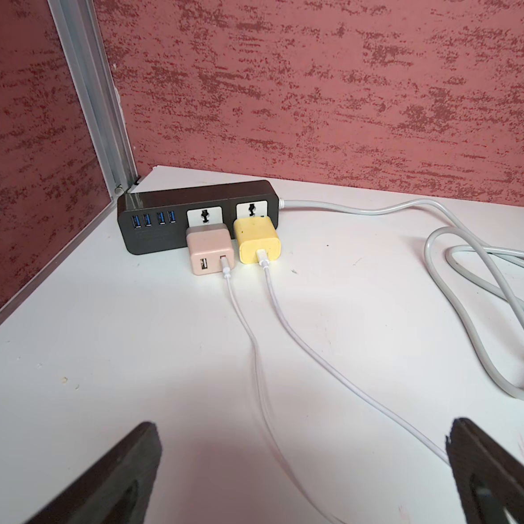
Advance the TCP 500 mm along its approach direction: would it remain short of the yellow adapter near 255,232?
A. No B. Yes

A

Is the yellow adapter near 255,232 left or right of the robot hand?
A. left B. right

A

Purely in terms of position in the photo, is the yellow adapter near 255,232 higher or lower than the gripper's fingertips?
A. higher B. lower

A

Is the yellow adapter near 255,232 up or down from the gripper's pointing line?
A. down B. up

A

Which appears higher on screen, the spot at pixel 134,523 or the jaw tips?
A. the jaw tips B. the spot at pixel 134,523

A

